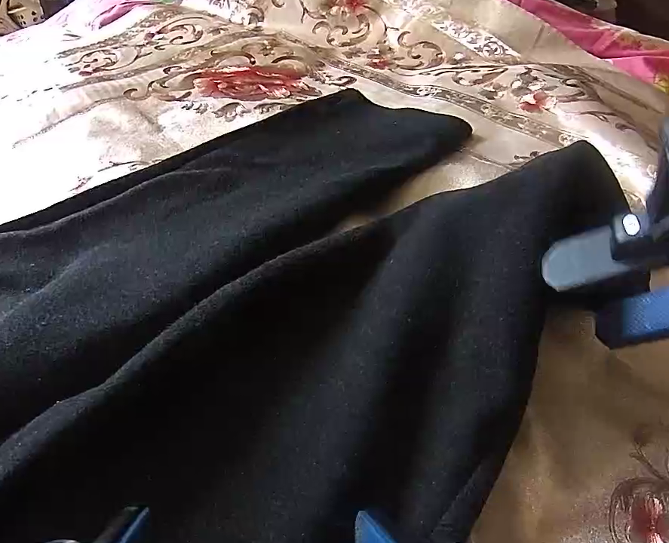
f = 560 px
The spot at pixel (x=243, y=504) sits 147 mm from the camera.
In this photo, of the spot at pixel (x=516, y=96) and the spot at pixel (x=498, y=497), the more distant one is the spot at pixel (x=516, y=96).
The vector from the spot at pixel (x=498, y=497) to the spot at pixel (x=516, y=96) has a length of 319 mm.
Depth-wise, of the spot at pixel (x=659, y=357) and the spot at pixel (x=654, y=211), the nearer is the spot at pixel (x=654, y=211).
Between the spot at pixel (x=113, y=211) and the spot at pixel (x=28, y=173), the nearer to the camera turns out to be the spot at pixel (x=113, y=211).
